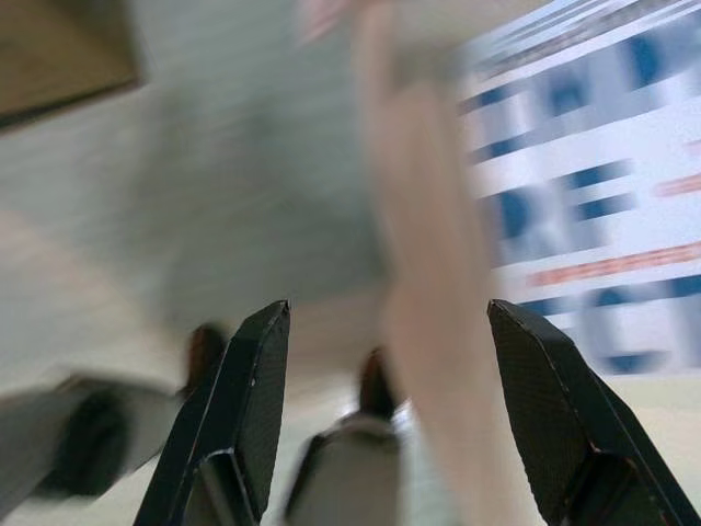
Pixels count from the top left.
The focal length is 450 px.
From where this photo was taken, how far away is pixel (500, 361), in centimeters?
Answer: 10.5
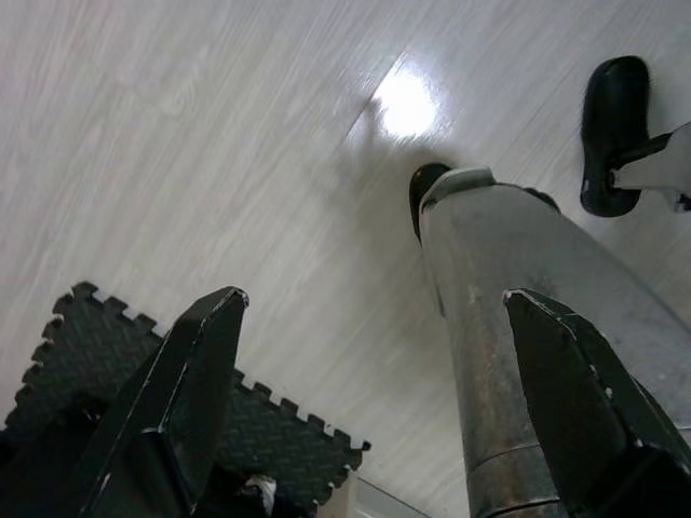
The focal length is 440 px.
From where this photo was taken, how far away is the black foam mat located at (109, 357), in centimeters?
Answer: 69.2
